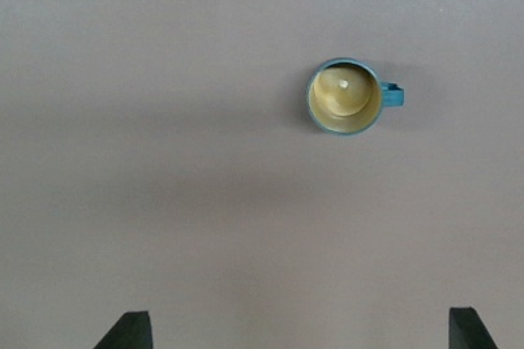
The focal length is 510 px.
1. Gripper-to-handle alignment offset, please.
(A) 8.3 cm right, 5.7 cm down (B) 8.3 cm right, 5.7 cm up (C) 8.3 cm left, 5.7 cm up (D) 8.3 cm left, 5.7 cm down
B
2. Along the approach direction, how far is the handle past the fingertips?
(A) 43.1 cm (B) 68.4 cm
A
